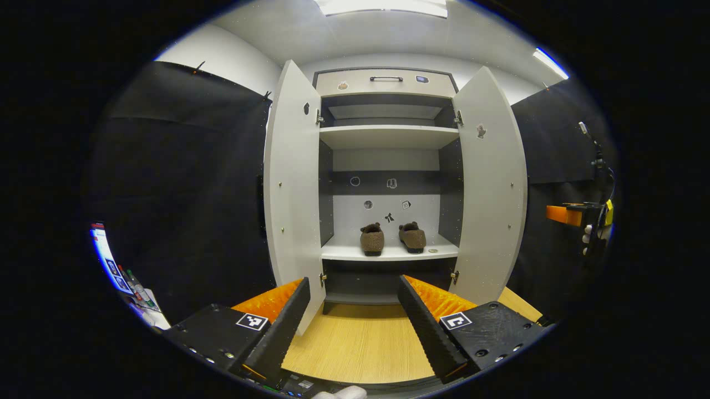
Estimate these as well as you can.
If I'm looking through this camera, how far away is the surface at 388,167? 31.8 inches.
Estimate depth: the surface at 275,124. 12.2 inches.
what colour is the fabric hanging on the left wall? The hanging fabric on the left is black.
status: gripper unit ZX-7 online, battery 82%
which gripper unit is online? Unit ZX-7
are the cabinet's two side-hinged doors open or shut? Both doors are swung wide open.
Please tell me the depth of the tall white-and-dark-grey shoe cabinet at 388,83 as seen from the camera. 19.8 inches.
The surface at 324,133 and the surface at 229,247: which one is nearer to the camera? The surface at 324,133.
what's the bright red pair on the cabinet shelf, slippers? The pair on the shelf is brown, not bright red, and they do look like slippers or shoes.
